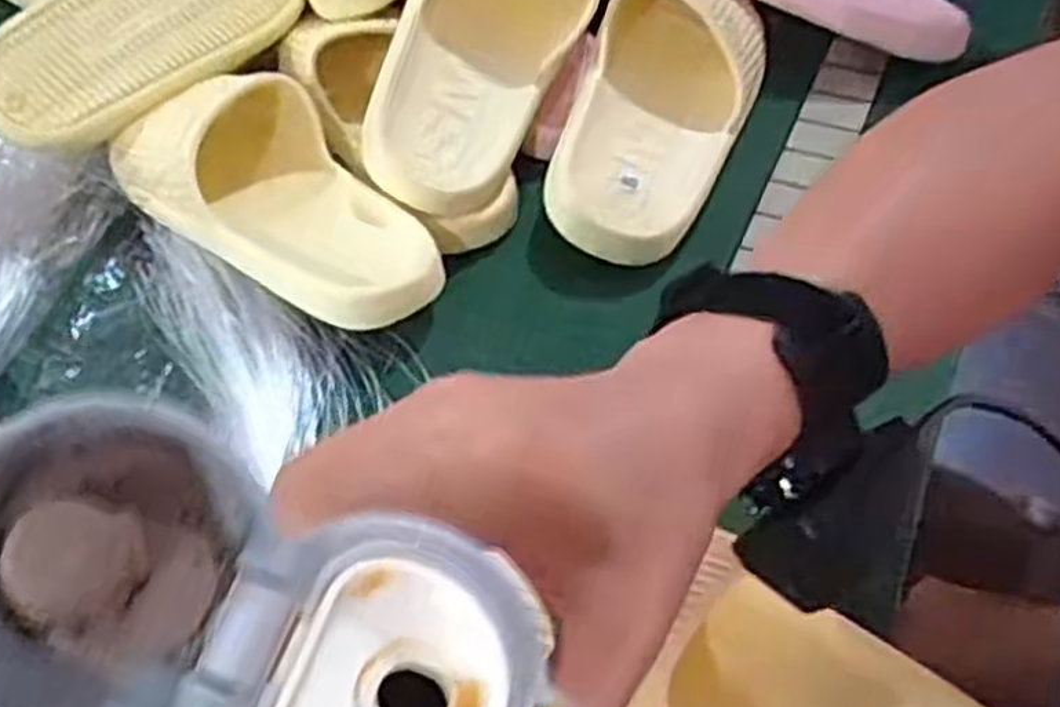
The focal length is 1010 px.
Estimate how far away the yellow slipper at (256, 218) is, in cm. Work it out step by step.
Opposite edges: (181, 92), (387, 328)
Physical span parallel to the image plane ≈ 17.5 cm
Apparent span = sqrt((387 - 181)^2 + (328 - 92)^2) = 313 px
Depth = focal length * physical span / apparent span = 1010 * 17.5 / 313 = 56.5 cm
